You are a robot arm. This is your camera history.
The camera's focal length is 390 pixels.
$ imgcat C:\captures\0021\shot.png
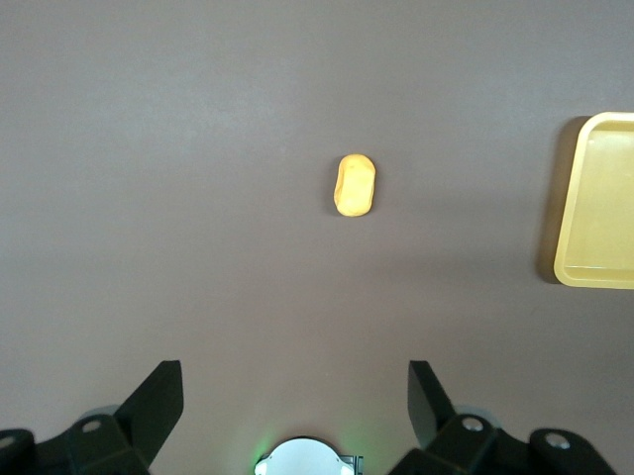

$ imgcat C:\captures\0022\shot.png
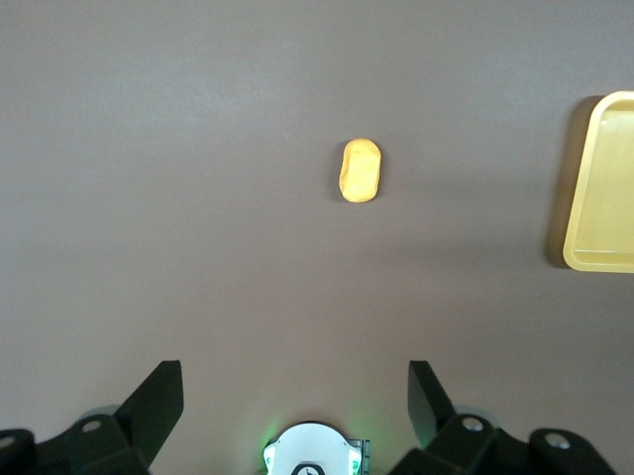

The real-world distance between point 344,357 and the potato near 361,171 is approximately 13.1 inches.
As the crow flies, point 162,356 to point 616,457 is 33.4 inches.
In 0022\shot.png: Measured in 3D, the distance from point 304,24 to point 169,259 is 16.7 inches.
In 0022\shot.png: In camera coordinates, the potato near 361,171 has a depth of 21.5 inches.
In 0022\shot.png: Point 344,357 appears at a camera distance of 26.7 inches.
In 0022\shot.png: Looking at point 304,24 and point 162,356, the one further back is point 162,356.
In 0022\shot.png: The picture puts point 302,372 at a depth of 27.2 inches.
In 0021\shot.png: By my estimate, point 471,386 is 26.4 inches from the camera.
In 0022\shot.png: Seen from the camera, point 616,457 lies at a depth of 27.5 inches.
